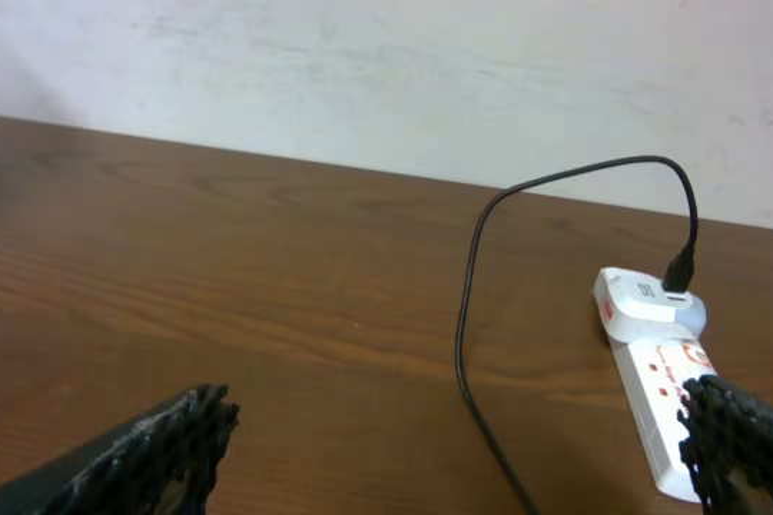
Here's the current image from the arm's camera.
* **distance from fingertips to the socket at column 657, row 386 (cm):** 25.4
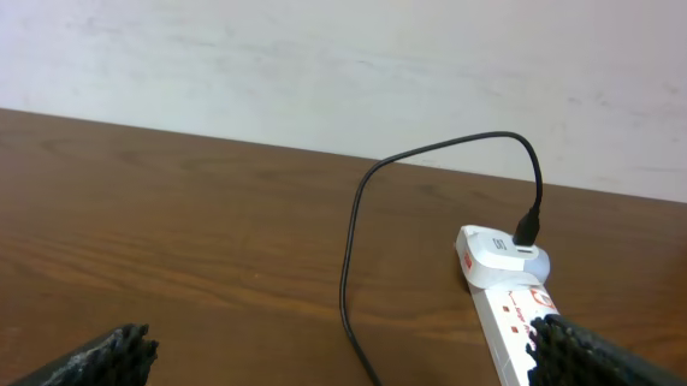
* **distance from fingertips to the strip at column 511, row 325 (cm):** 25.6
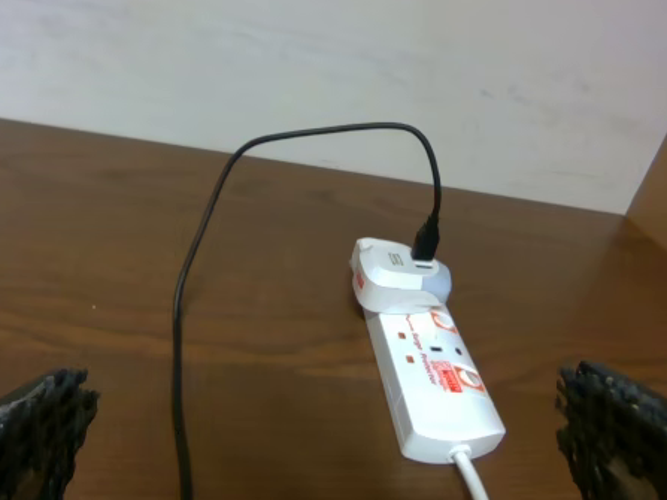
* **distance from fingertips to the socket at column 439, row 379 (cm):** 23.5
